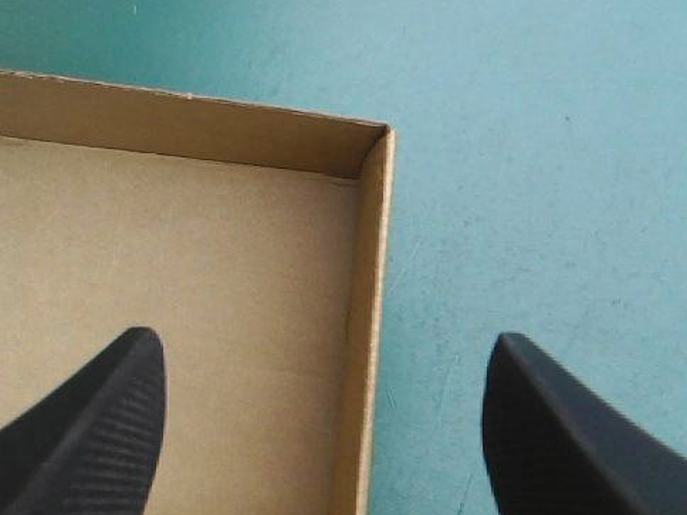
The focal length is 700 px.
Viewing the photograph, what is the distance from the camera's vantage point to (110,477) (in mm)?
97

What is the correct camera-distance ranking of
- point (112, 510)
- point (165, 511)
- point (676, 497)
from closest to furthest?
point (676, 497)
point (112, 510)
point (165, 511)

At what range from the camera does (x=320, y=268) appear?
32.4 centimetres

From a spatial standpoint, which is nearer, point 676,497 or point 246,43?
point 676,497

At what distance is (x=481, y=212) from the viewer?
0.33 metres

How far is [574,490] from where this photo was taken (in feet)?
0.29

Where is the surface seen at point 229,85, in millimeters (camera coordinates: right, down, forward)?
(-56, -84, 334)

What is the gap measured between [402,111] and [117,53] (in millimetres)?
143

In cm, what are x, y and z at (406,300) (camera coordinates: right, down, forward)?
(2.9, 2.0, 33.0)

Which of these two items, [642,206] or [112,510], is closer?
[112,510]

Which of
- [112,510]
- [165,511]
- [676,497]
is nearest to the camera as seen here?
[676,497]

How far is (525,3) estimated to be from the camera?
340mm

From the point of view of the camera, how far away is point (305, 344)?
0.32 meters

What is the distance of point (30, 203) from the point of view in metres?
0.32

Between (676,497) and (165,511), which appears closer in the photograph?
(676,497)

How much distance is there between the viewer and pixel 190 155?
31.9 centimetres

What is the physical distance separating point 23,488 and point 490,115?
0.30m

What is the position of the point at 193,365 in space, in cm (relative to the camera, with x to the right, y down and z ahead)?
(-6.7, 4.8, 31.8)

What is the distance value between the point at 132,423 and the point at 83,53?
10.94 inches

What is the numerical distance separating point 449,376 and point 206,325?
0.11 meters

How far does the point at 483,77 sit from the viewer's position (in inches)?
13.28

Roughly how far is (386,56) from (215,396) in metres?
0.18

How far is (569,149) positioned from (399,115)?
82 millimetres
